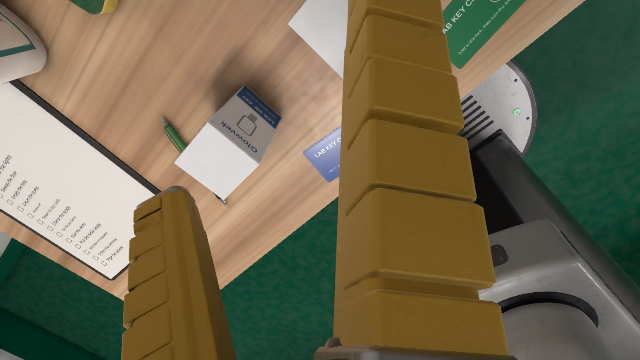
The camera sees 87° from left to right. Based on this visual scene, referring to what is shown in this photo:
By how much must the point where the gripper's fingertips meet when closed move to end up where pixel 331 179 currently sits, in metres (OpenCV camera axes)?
(0.014, 0.008, 0.292)

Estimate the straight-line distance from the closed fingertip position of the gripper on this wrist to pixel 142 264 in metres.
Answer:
0.075

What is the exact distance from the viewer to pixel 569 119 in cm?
125.9

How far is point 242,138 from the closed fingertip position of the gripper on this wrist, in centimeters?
18.1

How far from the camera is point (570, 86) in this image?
3.932 feet

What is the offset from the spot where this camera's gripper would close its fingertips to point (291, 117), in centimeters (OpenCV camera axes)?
(-3.4, -6.4, 25.3)

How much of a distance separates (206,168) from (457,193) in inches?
11.20

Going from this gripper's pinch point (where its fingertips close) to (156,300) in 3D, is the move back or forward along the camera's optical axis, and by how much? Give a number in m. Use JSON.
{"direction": "back", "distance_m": 0.043}

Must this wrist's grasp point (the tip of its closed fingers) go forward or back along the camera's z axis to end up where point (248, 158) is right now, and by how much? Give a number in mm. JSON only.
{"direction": "forward", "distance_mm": 156}

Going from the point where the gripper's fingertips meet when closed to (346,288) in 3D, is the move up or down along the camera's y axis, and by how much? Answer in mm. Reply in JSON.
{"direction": "down", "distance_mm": 25}

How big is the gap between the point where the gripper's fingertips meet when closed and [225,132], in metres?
0.174

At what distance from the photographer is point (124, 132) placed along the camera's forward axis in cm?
42.3

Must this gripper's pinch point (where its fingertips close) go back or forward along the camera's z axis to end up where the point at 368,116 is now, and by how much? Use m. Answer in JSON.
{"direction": "back", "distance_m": 0.085}

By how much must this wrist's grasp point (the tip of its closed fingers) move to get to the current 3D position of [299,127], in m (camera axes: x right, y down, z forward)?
(-0.025, -0.053, 0.259)

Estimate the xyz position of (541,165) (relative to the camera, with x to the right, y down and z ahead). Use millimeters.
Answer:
(893, -58, 1365)

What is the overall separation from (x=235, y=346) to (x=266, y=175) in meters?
2.138

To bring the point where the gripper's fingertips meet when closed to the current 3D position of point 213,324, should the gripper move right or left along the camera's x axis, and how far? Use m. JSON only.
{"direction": "left", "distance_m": 0.029}

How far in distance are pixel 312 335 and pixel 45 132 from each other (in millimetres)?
1963

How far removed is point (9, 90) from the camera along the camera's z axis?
402 mm

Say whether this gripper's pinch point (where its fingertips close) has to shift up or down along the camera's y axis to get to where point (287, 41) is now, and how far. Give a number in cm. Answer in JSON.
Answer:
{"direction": "up", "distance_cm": 13.5}
